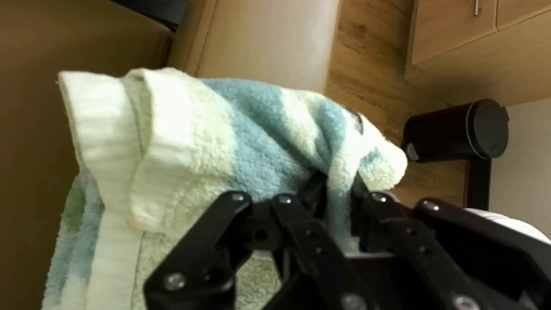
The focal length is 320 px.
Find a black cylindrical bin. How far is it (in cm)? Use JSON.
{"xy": [462, 131], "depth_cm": 107.1}
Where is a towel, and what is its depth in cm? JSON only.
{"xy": [213, 145], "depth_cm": 14.0}
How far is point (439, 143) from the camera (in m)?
1.152
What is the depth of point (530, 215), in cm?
122.0
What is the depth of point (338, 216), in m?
0.146
